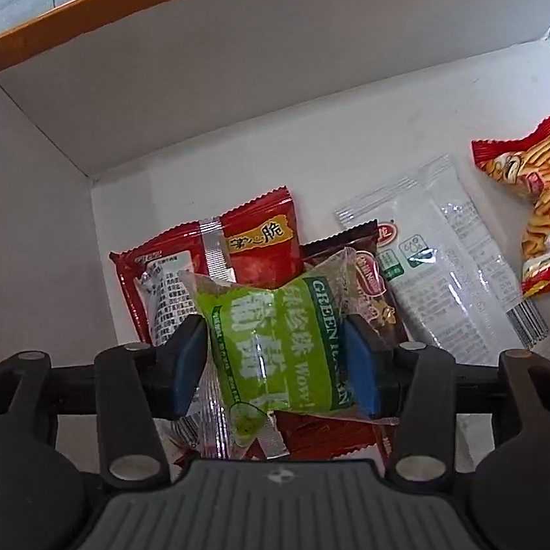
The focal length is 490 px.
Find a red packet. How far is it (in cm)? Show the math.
Position in the image: (251, 244)
Endpoints: (126, 302), (297, 231)
Span in pixels = √((297 - 126)² + (302 - 231)²) = 185 px
True span ≈ 8.4 cm
Depth = focal length · true span / span in pixels = 490 · 8.4 / 185 = 22.2 cm
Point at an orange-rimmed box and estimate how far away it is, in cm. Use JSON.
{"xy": [31, 38], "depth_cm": 15.1}
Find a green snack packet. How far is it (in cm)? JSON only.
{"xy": [271, 348], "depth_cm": 13.6}
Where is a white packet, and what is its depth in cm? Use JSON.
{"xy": [448, 252], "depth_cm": 21.0}
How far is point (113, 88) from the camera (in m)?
0.192
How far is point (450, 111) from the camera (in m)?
0.244
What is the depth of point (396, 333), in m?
0.193
